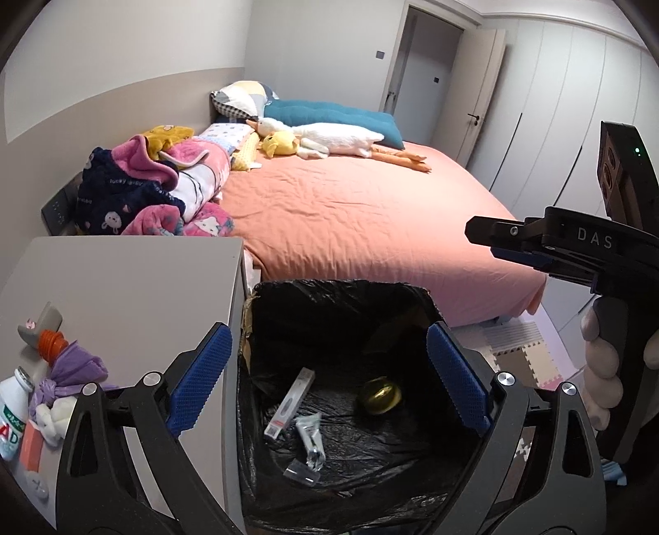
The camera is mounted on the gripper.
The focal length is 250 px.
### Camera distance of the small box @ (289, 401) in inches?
About 17.1 inches.

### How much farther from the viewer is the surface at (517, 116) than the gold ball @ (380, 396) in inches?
About 41.7 inches.

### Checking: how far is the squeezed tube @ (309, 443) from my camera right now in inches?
About 15.2 inches.

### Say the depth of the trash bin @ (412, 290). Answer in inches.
About 17.2 inches.

